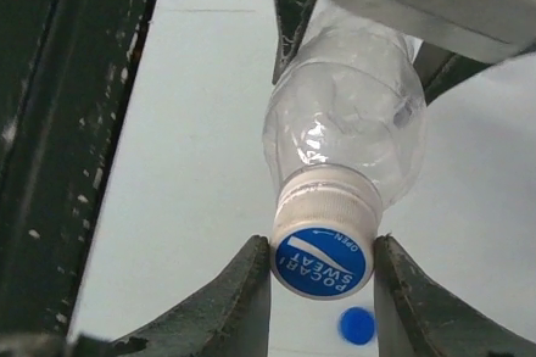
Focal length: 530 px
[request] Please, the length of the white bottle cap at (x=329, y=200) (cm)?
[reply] About 3.8 cm.
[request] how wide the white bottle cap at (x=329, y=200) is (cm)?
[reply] About 2.7 cm.
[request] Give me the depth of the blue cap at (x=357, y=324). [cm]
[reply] About 43.4 cm.
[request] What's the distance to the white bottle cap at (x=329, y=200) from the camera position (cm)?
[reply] About 14.7 cm.
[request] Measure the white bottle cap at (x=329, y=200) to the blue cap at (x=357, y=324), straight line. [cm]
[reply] About 31.0 cm.
